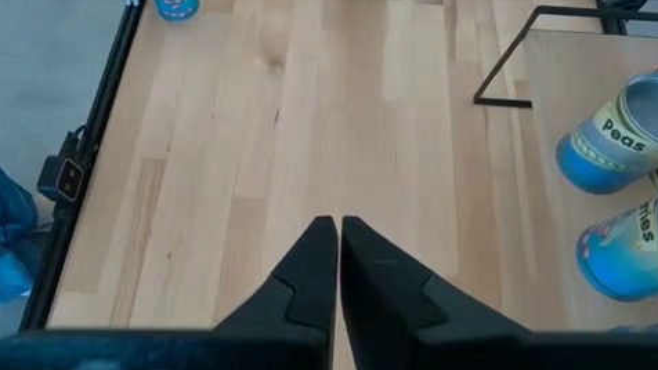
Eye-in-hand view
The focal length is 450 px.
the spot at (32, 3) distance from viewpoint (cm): 168.8
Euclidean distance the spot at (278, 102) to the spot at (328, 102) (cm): 7.0
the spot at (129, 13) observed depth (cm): 66.0
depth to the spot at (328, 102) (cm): 63.0
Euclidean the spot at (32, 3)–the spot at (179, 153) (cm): 166.5
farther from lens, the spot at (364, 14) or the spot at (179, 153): spot at (364, 14)
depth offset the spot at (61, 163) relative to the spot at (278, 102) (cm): -12.1
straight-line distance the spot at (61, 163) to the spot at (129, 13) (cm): 29.2
